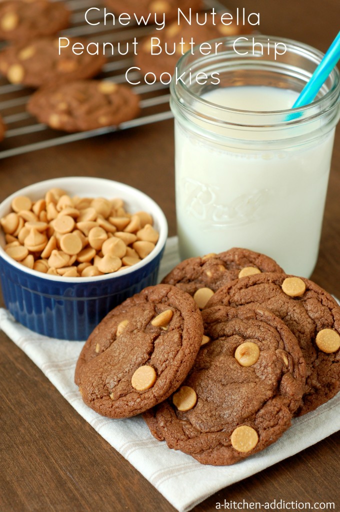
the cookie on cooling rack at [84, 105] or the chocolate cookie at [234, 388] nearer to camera The chocolate cookie is the nearer one.
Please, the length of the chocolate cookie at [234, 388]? Approximately 7.2 cm.
